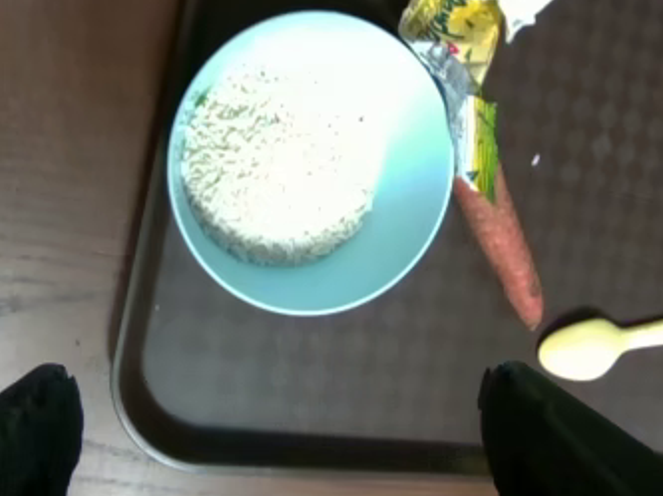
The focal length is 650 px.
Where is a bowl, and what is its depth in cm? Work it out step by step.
Location: (317, 287)
Edge pixels: (310, 12), (310, 315)
Apparent size = 315 - 12 = 303 px
Physical size: about 12.0 cm
Distance from the camera = focal length * physical size / apparent size = 650 * 12.0 / 303 = 25.7 cm
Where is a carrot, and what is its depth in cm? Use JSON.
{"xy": [494, 218], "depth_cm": 30.9}
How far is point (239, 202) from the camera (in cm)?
27.8
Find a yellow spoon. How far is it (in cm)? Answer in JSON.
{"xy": [578, 353], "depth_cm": 34.9}
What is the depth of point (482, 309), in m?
0.34
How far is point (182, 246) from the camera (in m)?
0.29
